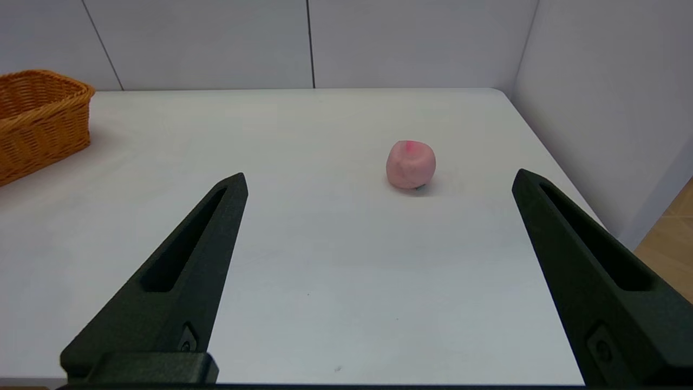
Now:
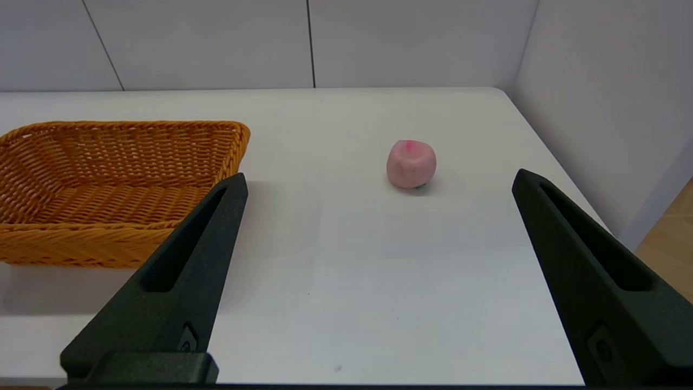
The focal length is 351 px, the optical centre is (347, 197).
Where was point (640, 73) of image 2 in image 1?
[639, 75]
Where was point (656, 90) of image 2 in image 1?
[656, 91]
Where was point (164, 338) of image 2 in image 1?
on the gripper
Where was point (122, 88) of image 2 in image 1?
[121, 87]
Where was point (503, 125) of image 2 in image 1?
[503, 126]
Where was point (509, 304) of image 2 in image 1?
[509, 304]
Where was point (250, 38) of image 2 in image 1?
[250, 38]
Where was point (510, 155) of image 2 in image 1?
[509, 156]
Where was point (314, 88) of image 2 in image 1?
[313, 88]
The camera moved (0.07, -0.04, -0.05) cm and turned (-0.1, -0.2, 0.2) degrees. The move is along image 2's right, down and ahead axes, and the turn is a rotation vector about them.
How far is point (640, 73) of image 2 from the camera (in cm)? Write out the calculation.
Match in image 1: (639, 75)
Lens distortion: small
With the camera's turn undone = (639, 75) rotated by (0.1, 0.2, -0.2) degrees = (641, 73)
Shift in x = 641 - 640 = 1 px, too small to triangulate
Depth by eye: about 36.2 cm
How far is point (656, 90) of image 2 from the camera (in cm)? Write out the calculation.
Match in image 1: (656, 91)
Lens distortion: small
With the camera's turn undone = (656, 91) rotated by (0.1, 0.2, -0.2) degrees = (658, 89)
Shift in x = 658 - 656 = 2 px, too small to triangulate
Depth by eye: about 34.3 cm
